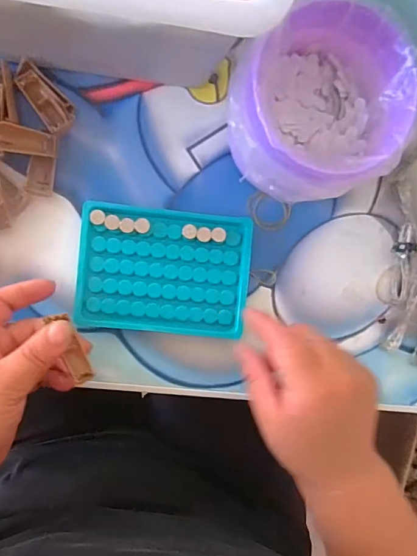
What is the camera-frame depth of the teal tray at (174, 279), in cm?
33.1
